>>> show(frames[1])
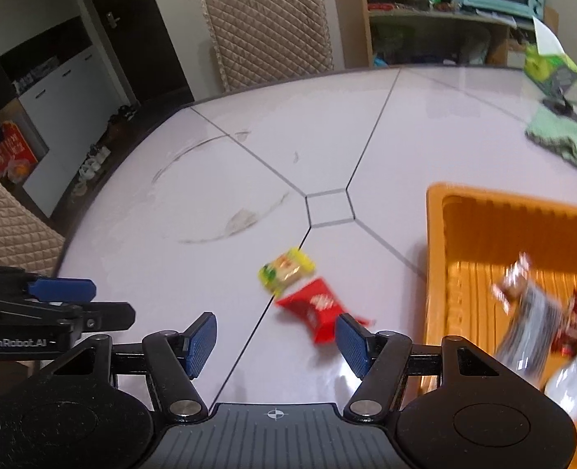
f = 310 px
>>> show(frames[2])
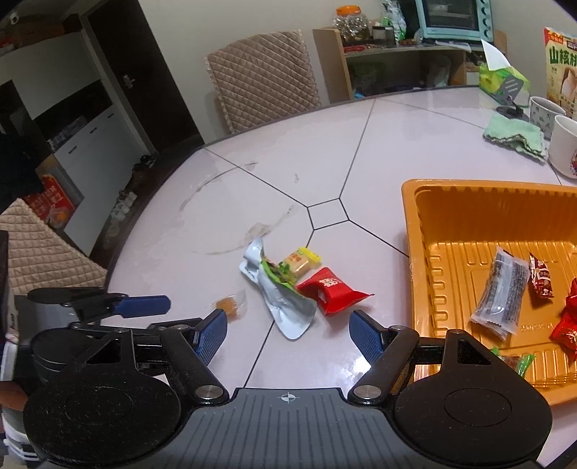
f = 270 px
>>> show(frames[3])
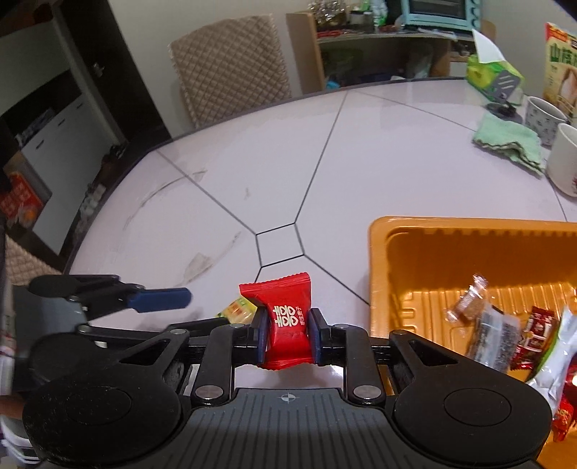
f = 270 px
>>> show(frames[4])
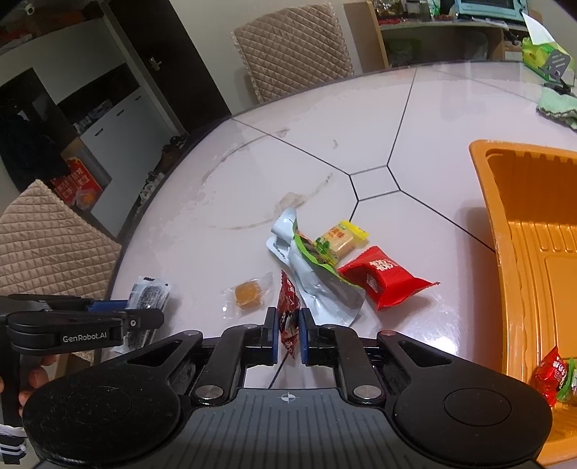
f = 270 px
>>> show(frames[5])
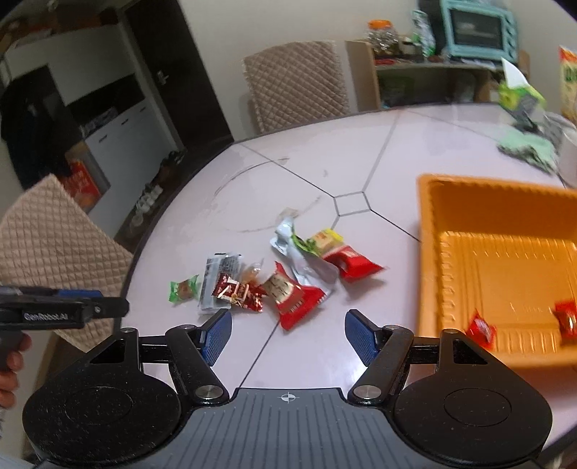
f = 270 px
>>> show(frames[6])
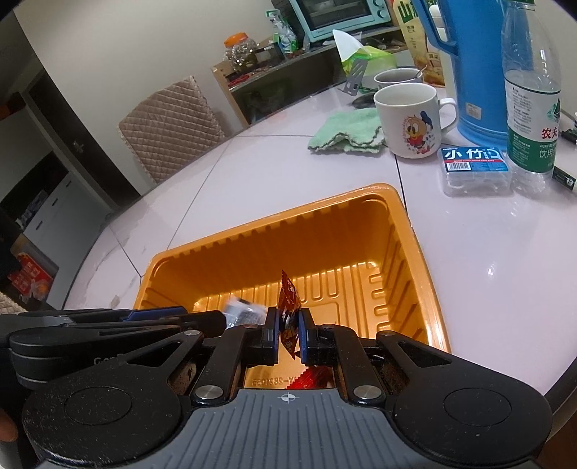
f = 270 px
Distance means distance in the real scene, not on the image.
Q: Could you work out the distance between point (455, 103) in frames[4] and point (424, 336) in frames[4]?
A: approx. 0.366 m
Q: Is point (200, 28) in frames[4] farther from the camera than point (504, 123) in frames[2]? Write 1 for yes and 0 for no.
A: 1
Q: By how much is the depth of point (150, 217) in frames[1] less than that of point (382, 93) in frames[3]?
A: 0.102 m
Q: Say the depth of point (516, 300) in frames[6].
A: approx. 0.166 m
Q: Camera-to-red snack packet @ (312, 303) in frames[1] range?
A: approx. 0.215 m
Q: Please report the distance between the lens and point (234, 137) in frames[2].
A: approx. 0.599 m
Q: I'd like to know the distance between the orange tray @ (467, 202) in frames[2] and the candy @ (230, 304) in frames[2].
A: approx. 0.268 m
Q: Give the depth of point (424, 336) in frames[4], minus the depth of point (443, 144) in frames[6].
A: -0.155 m
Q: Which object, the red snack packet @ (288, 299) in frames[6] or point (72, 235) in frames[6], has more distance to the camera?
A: point (72, 235) in frames[6]
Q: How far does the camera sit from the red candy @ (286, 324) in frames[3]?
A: approx. 0.131 m
